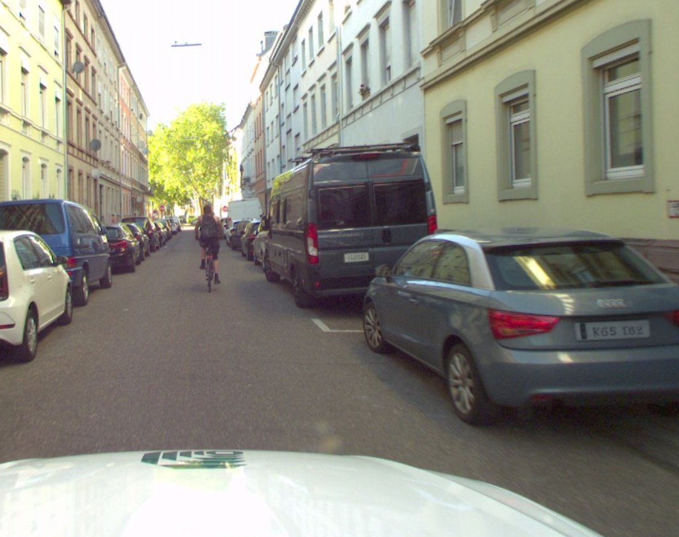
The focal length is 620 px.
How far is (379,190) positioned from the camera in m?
9.83

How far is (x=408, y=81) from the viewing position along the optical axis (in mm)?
17226

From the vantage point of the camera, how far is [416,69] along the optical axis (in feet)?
54.3

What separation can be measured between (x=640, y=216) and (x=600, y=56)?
232 cm

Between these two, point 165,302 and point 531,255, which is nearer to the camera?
point 531,255

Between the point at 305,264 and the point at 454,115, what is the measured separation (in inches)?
260

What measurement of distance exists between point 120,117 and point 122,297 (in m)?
39.7

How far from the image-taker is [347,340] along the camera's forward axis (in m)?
8.10

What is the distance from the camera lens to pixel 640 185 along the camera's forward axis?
29.8ft

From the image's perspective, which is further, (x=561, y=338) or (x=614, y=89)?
(x=614, y=89)

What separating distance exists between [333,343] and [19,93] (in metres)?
17.4

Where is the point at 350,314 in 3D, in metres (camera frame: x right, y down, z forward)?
(0.07, 0.69, 10.13)

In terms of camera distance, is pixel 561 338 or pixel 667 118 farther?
pixel 667 118

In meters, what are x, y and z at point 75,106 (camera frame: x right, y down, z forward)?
(-13.58, -8.27, 29.54)

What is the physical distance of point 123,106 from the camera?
50038 mm

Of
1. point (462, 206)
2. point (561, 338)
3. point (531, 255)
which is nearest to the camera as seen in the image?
point (561, 338)

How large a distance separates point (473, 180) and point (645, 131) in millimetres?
5039

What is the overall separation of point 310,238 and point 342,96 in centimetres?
1576

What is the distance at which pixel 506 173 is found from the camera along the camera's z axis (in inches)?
495

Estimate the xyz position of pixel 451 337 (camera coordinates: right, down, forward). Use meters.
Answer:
(0.83, 0.54, 5.56)

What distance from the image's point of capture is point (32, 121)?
2075cm

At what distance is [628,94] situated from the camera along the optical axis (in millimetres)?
10082

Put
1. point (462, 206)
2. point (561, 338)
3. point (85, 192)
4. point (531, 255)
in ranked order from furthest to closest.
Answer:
point (85, 192)
point (462, 206)
point (531, 255)
point (561, 338)
